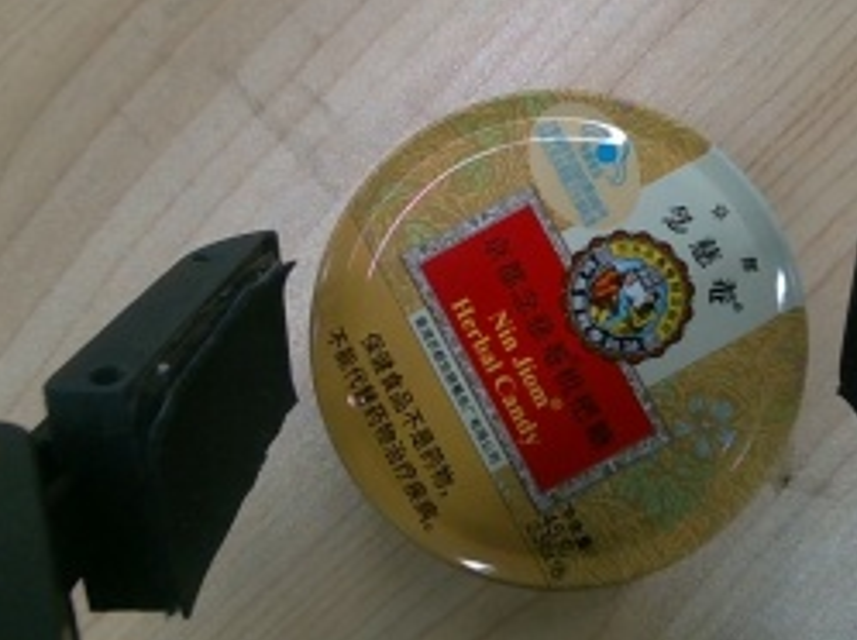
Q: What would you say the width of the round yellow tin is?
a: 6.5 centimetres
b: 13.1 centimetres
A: a
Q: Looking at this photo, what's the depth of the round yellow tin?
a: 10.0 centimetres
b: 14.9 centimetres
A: a
